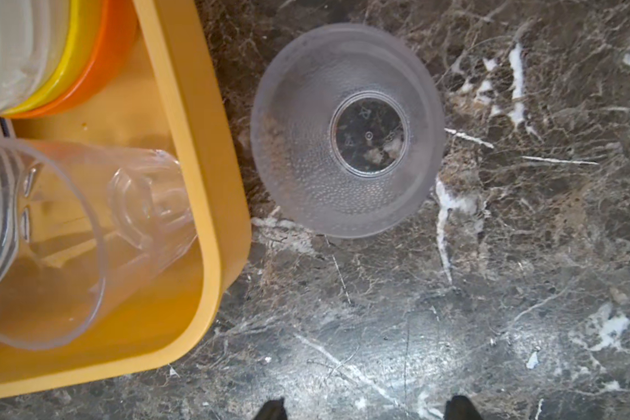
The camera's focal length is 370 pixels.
Suppose a robot drags the orange bowl located at column 118, row 25 a little to the left. Relative to the image, is that toward the centre or away from the centre? -> Away from the centre.
If this photo were printed on thin paper and viewed from the back against a light, which side would the orange bowl located at column 118, row 25 be on, left or right? -> Right.
